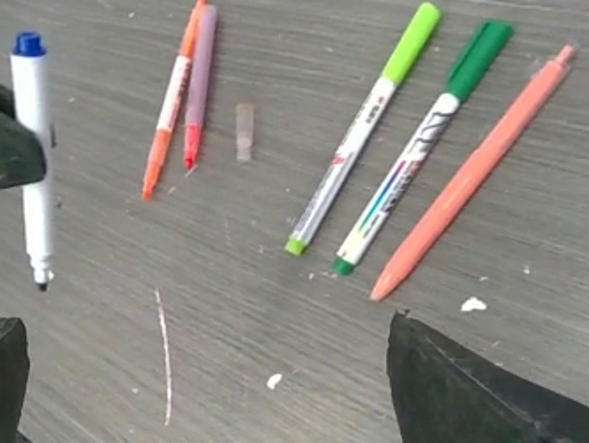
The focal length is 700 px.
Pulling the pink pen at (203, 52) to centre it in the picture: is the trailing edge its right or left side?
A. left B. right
A
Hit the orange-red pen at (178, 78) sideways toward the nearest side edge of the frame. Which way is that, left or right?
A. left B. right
A
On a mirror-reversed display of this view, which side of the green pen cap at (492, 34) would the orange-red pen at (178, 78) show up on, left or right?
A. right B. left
A
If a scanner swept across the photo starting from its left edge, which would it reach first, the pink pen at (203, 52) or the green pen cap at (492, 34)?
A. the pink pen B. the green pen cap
A
